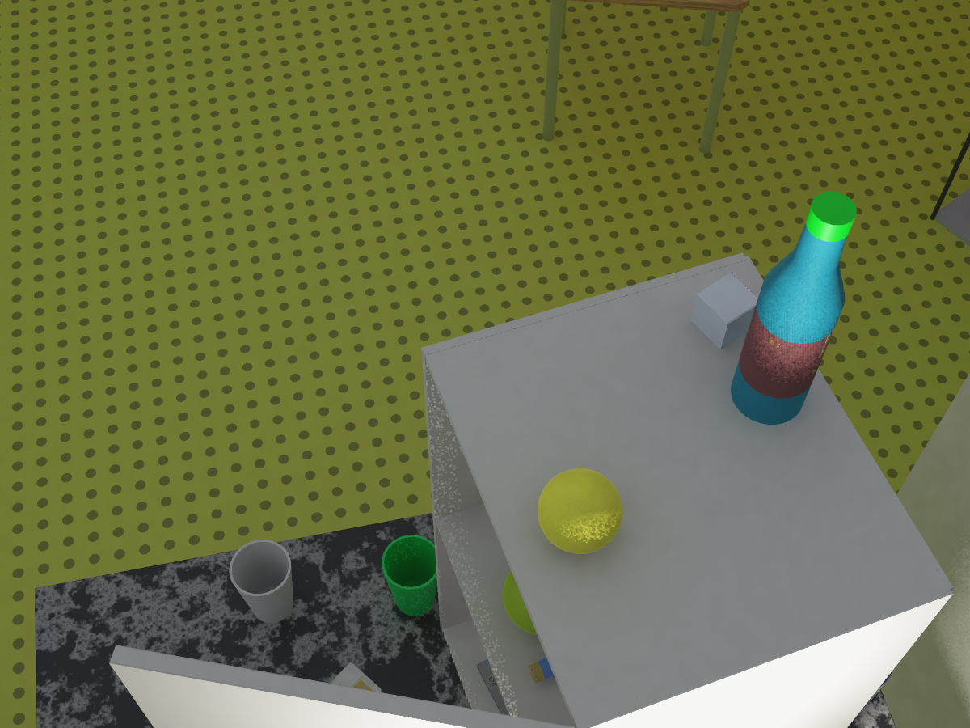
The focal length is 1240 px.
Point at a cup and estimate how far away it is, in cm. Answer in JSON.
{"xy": [411, 571], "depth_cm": 156.9}
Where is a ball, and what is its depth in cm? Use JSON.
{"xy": [579, 510], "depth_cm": 89.3}
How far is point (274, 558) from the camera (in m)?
1.527
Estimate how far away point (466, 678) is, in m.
1.511
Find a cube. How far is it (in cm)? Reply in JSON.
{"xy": [724, 311], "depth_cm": 102.0}
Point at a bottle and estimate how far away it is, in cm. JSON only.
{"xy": [794, 317], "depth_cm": 88.8}
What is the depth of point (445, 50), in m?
3.187
